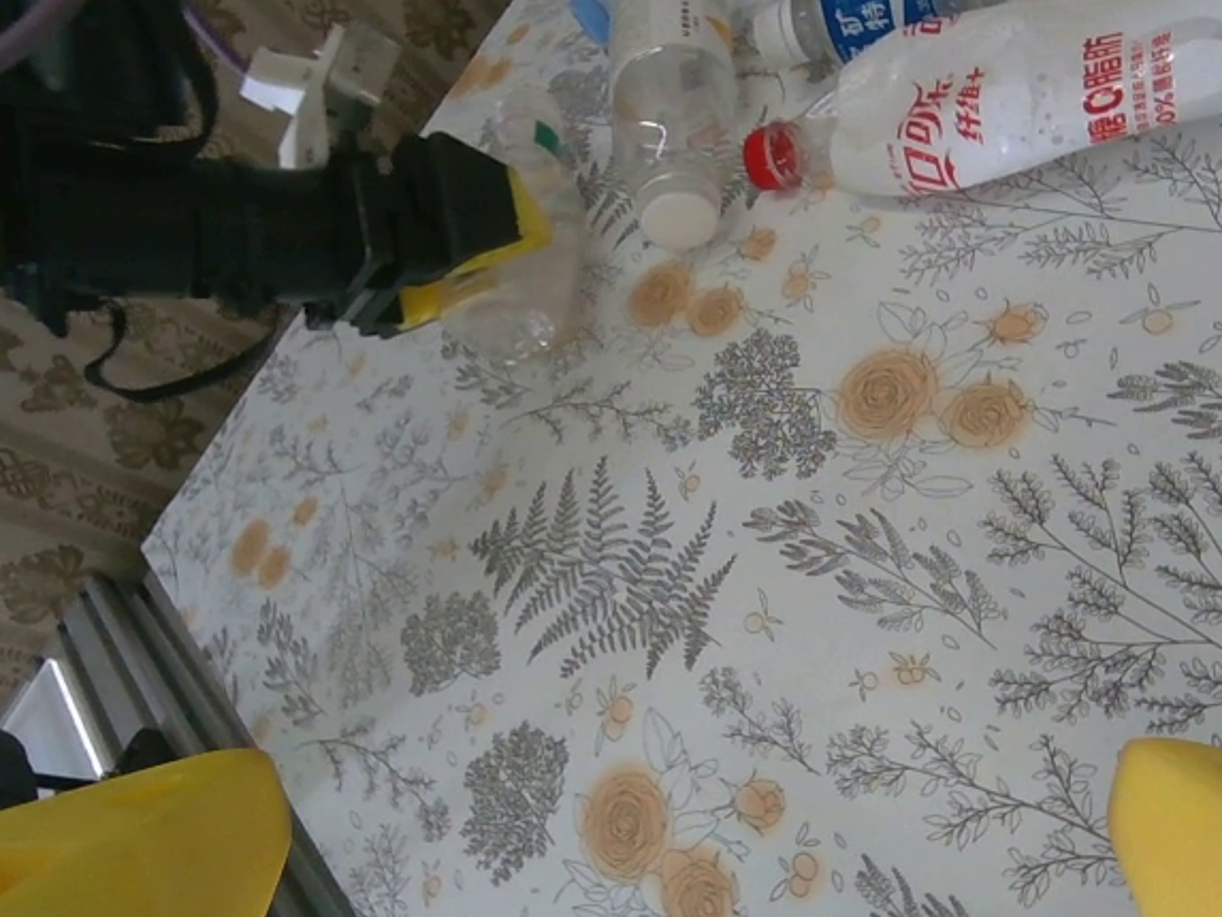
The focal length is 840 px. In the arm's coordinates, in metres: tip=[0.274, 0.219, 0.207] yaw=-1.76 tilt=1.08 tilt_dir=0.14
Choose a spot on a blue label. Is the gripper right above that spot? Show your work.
Blue label: pixel (864, 3)
Spot straight below the gripper: (1050, 894)
Error right in the image ≈ 0.015 m (as if seen from straight overhead; perspective puts the point's pixel left of the landing spot)
Error up in the image ≈ 0.342 m
Image right, in the arm's axes = (cos(yaw), sin(yaw)) = (cos(-1.76), sin(-1.76)) = (-0.188, -0.982)
Image up, in the arm's axes = (-sin(yaw), cos(yaw)) = (0.982, -0.188)
Move = error right * image right + error up * image up = 0.015 * (-0.188, -0.982) + 0.342 * (0.982, -0.188) = (0.333, -0.079) m
Goal = tip + move = (0.274, 0.219) + (0.333, -0.079) = (0.607, 0.140) m
Distance to move = sqrt(0.333^2 + (-0.079)^2) = 0.342 m
Lined up (within 0.02 m)? 0.342 >= 0.02, so no
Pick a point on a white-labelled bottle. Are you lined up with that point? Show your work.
White-labelled bottle: pixel (674, 88)
Spot straight below the gripper: (1050, 894)
Error right in the image ≈ -0.082 m
Error up in the image ≈ 0.354 m
Image right, in the arm's axes = (cos(yaw), sin(yaw)) = (cos(-1.76), sin(-1.76)) = (-0.188, -0.982)
Image up, in the arm's axes = (-sin(yaw), cos(yaw)) = (0.982, -0.188)
Move = error right * image right + error up * image up = -0.082 * (-0.188, -0.982) + 0.354 * (0.982, -0.188) = (0.363, 0.014) m
Goal = tip + move = (0.274, 0.219) + (0.363, 0.014) = (0.637, 0.233) m
Distance to move = sqrt(0.363^2 + 0.014^2) = 0.363 m
Lined up (within 0.02 m)? 0.363 >= 0.02, so no
